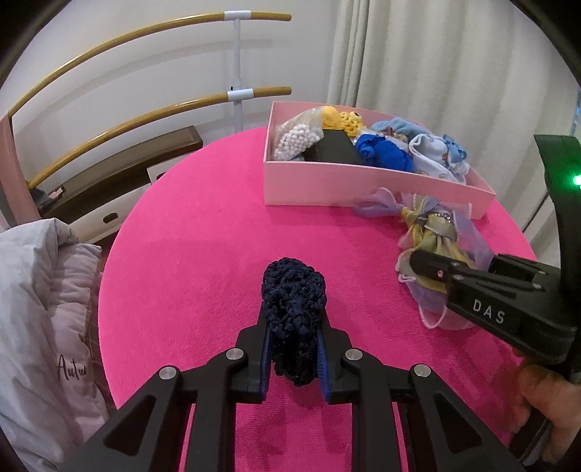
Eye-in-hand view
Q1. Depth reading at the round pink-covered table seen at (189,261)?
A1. 19.9 centimeters

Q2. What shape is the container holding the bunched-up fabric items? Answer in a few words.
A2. Rectangular, with an open top.

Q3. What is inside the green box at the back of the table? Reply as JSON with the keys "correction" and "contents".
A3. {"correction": "The box is pale pink, not green.", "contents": "several bunched-up fabric items, including yellow, blue and white ones, and something black"}

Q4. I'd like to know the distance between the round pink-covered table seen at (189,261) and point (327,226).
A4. 13.6 centimeters

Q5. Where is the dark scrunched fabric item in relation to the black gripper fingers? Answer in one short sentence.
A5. It is between the tips of the black gripper fingers, above the pink surface.

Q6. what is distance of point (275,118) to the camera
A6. 34.7 centimeters

